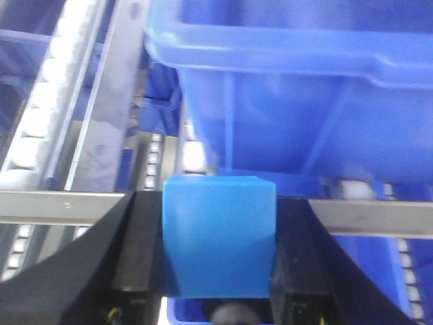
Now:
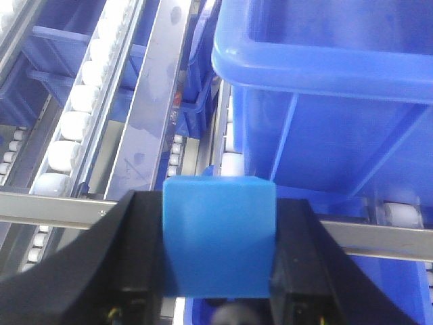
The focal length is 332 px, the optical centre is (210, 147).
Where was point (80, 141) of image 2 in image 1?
[45, 138]
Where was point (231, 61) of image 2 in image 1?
[165, 43]
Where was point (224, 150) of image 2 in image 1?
[186, 139]
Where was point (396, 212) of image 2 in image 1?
[350, 189]
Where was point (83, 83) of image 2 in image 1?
[46, 81]
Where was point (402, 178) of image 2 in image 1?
[348, 154]
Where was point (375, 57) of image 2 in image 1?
[294, 35]
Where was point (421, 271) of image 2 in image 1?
[393, 251]
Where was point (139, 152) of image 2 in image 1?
[101, 144]
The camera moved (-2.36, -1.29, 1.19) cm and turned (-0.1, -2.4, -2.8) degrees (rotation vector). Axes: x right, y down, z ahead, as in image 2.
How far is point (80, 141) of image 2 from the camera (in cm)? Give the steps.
Same point in image 1: (45, 138)
Lens distortion: small
Without the rotation = (45, 138) rotated by (0.1, 2.4, 2.8) degrees = (63, 130)
Parallax in x = 63 - 80 = -17 px
Pixels from centre = 63 - 210 = -147 px
Depth = (focal length * move right - pixels from centre * move ahead) / parallax = (332 * (-2.36) - (-147) * 1.19) / (-17) = (-783.52 - (-174.93)) / (-17) = -608.59 / (-17) = 35.8 cm
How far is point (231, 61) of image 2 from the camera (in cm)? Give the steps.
Same point in image 1: (165, 43)
Lens distortion: small
Without the rotation = (165, 43) rotated by (0.1, 2.4, 2.8) degrees = (184, 41)
Parallax in x = 184 - 231 = -47 px
Pixels from centre = 184 - 210 = -26 px
Depth = (focal length * move right - pixels from centre * move ahead) / parallax = (332 * (-2.36) - (-26) * 1.19) / (-47) = (-783.52 - (-30.94)) / (-47) = -752.58 / (-47) = 16.0 cm
